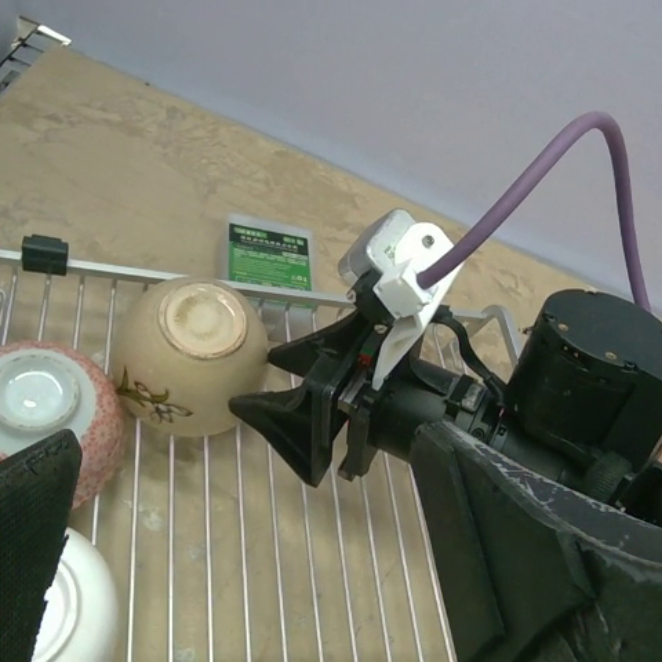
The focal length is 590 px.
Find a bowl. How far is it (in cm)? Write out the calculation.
Pixel: (191, 345)
Opposite edges: (144, 420), (233, 291)
Size in pixels = √((233 - 144)² + (420 - 291)²) = 157 px
True size ≈ 10.5 cm
Depth = focal length · true size / size in pixels = 590 · 10.5 / 157 = 39.5 cm
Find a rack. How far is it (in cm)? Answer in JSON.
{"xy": [272, 568], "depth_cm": 42.8}
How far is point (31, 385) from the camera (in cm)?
33.7
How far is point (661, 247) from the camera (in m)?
0.705
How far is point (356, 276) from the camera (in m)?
0.268
